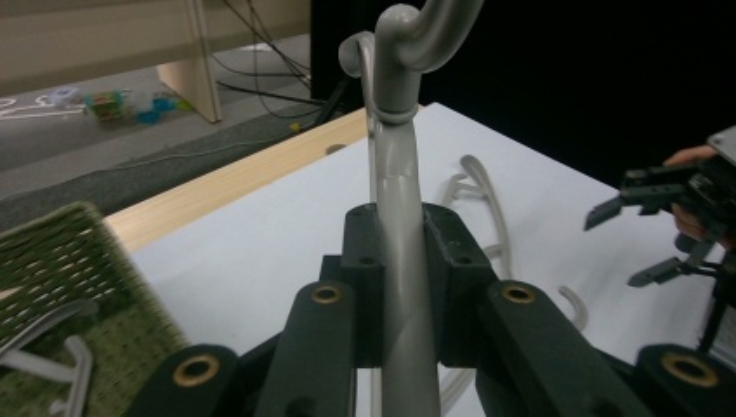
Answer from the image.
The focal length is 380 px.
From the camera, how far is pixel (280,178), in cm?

56.3 centimetres

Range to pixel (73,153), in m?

1.514 metres

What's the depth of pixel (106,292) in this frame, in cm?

35.9 centimetres

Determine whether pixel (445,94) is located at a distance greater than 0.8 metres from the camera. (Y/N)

Y

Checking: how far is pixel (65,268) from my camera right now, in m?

0.317 metres

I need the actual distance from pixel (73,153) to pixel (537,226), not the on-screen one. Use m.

1.759 metres

